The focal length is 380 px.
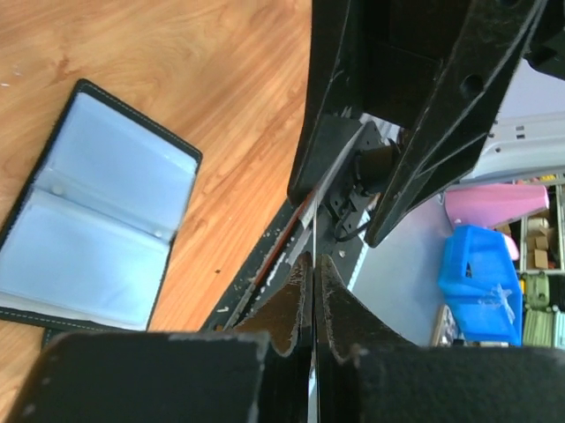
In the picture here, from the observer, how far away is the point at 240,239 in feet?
1.194

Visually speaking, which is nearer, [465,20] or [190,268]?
[465,20]

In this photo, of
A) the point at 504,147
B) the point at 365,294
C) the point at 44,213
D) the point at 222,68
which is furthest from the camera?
the point at 365,294

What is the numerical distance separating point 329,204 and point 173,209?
0.223 meters

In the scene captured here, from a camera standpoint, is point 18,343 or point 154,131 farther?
point 154,131

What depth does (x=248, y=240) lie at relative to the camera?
370mm

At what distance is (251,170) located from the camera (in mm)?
384

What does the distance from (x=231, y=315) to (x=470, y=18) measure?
295 millimetres

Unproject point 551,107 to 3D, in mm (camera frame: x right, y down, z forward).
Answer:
(476, -186, 632)

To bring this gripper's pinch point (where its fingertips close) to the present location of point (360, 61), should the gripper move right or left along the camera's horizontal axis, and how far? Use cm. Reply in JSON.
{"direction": "right", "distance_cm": 2.7}

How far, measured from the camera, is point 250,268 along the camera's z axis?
14.70 inches

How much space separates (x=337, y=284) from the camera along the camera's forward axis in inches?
4.18

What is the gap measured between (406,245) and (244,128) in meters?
0.390

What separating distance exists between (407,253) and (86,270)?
20.61 inches

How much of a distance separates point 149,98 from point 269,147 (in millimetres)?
137

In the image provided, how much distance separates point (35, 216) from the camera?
236 mm

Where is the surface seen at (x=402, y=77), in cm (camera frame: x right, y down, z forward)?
(6.2, -6.9, 19.2)

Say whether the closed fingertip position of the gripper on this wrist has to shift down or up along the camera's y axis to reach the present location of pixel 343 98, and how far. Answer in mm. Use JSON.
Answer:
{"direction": "up", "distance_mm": 77}

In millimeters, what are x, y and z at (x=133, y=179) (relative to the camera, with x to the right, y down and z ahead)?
(-104, -23, 281)

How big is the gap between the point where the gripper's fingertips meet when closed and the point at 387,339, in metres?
0.077

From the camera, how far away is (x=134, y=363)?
0.109 ft

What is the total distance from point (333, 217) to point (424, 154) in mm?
330

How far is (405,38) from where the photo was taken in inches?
6.89

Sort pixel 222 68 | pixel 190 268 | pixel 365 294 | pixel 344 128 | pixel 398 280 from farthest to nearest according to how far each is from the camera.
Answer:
pixel 398 280 → pixel 365 294 → pixel 222 68 → pixel 190 268 → pixel 344 128

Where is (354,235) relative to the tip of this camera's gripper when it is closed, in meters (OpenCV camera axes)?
(0.078, 0.012, 0.323)

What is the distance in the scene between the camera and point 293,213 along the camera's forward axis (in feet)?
1.420
